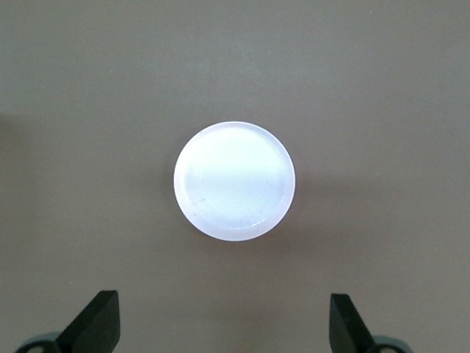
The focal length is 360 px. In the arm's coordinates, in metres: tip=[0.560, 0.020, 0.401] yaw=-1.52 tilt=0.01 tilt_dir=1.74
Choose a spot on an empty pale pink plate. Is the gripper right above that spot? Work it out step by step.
Empty pale pink plate: at (235, 181)
Going straight down, the gripper lands at: (245, 180)
Offset right in the picture ≈ -0.015 m
Offset up in the picture ≈ -0.001 m
Picture right, in the arm's axes = (cos(yaw), sin(yaw)) = (cos(-1.52), sin(-1.52)) = (0.051, -0.999)
Picture up, in the arm's axes = (-sin(yaw), cos(yaw)) = (0.999, 0.051)
Move = offset right × picture right + offset up × picture up = -0.015 × (0.051, -0.999) + (-0.001) × (0.999, 0.051) = (-0.002, 0.015) m
New position = tip + move = (0.560, 0.020) + (-0.002, 0.015) = (0.558, 0.035) m
Length of the move = √((-0.002)² + 0.015²) = 0.015 m
Lined up (within 0.02 m)? 0.015 < 0.02, so yes
